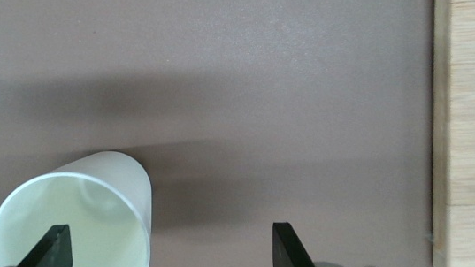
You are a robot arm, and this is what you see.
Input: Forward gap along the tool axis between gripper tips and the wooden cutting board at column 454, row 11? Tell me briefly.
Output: 5.8 centimetres or so.
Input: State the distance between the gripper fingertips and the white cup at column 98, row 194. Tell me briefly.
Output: About 9.3 centimetres from the white cup at column 98, row 194.
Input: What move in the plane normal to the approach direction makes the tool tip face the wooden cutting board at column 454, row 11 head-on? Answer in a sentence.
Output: Move 17.3 centimetres right and 11.1 centimetres up to align with the wooden cutting board at column 454, row 11.
